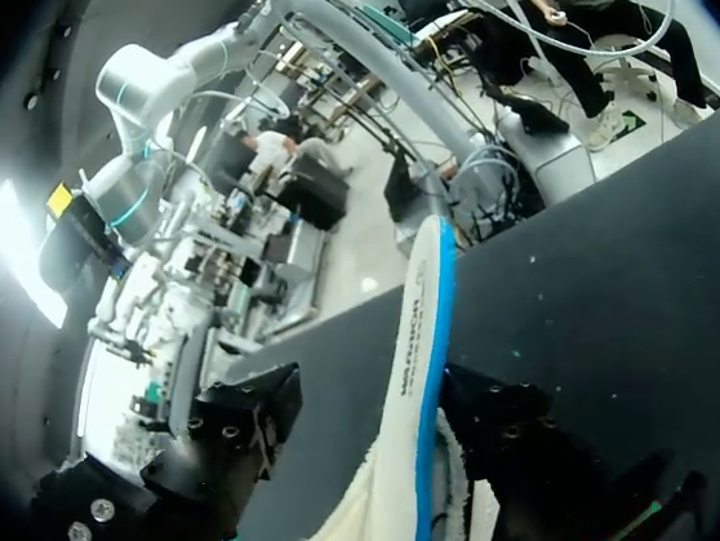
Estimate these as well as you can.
the point at (x=310, y=222)/the point at (x=556, y=97) closer to camera: The point at (x=556, y=97)
the point at (x=352, y=213) depth estimate: 212 centimeters
farther from lens, the point at (x=360, y=190) or the point at (x=385, y=261): The point at (x=360, y=190)
